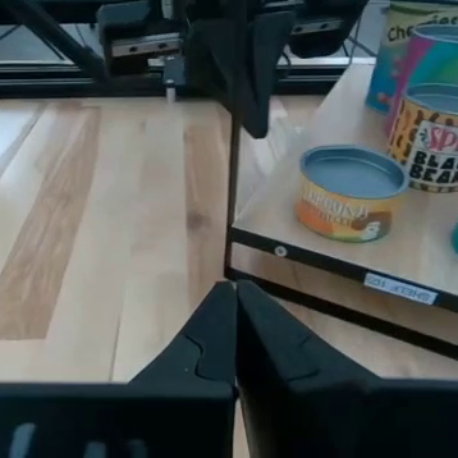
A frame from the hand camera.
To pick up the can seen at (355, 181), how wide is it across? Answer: The can seen at (355, 181) measures 59 mm across.
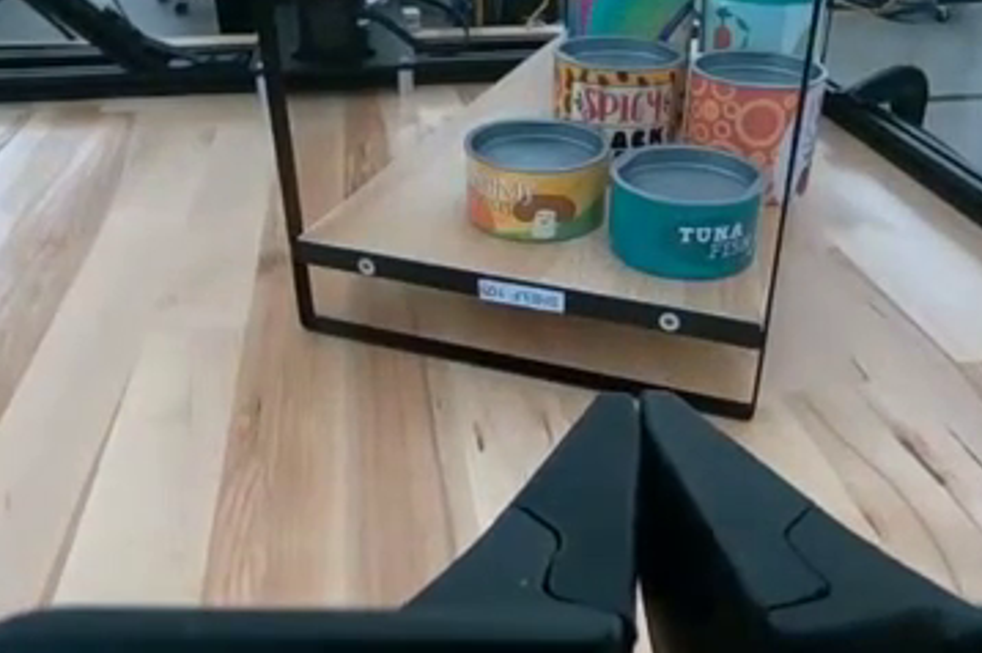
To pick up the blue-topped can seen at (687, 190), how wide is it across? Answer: The blue-topped can seen at (687, 190) measures 61 mm across.
